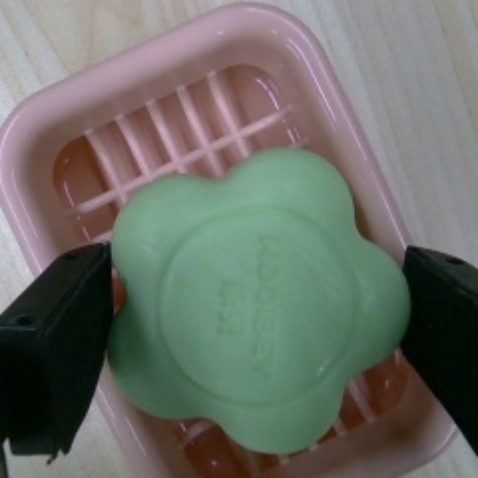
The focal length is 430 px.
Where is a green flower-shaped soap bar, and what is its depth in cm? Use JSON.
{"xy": [263, 313], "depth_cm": 6.9}
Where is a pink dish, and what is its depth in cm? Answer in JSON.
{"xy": [224, 92], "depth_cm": 11.3}
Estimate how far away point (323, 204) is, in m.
0.072
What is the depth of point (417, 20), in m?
0.131
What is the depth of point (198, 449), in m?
0.117
